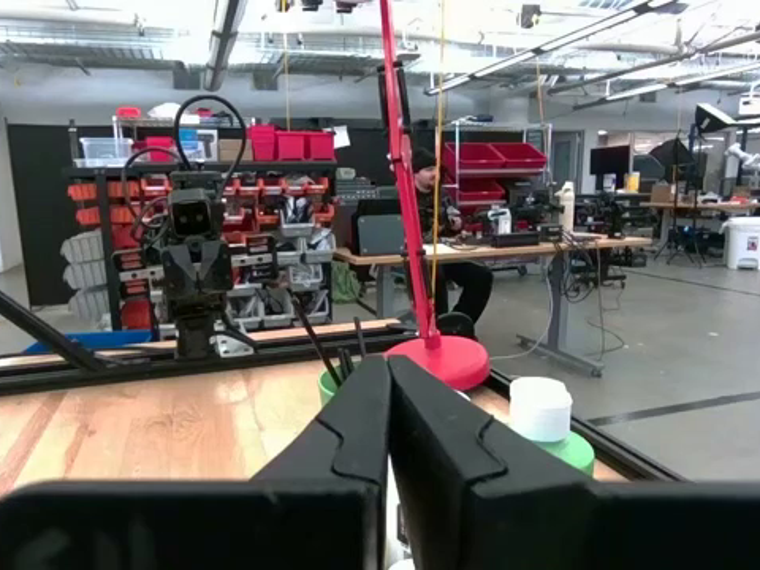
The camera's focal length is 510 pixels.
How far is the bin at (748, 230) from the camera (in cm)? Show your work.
Physical size ≈ 48.2 cm
Edges: (748, 217), (748, 266)
Size in pixels = 266 - 217 = 49 px
Distance from the camera = focal length * physical size / size in pixels = 510 * 48.2 / 49 = 501.7 cm
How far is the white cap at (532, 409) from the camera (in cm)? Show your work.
Physical size ≈ 2.6 cm
Edges: (510, 409), (570, 409)
Size in pixels = 570 - 510 = 60 px
Distance from the camera = focal length * physical size / size in pixels = 510 * 2.6 / 60 = 22.1 cm
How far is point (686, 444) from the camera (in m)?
2.020
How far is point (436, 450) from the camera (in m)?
0.068
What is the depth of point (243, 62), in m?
4.588
